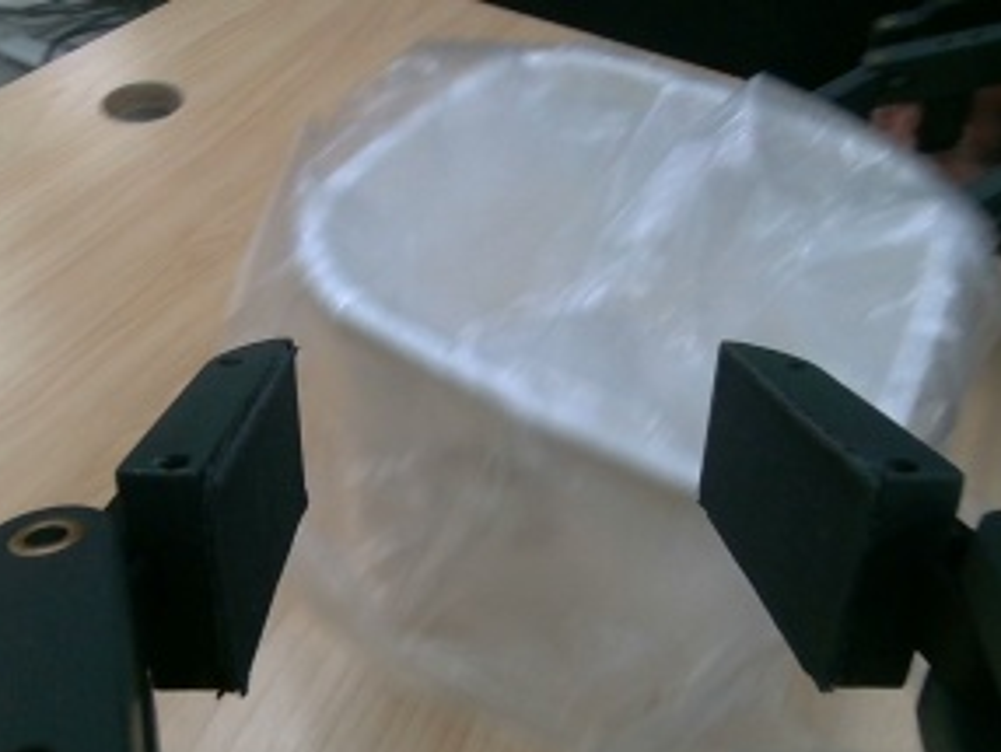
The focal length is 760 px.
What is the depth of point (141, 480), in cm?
7.5
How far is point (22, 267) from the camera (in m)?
0.37
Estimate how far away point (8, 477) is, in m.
0.30
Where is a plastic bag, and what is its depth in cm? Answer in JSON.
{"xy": [568, 211], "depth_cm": 17.8}
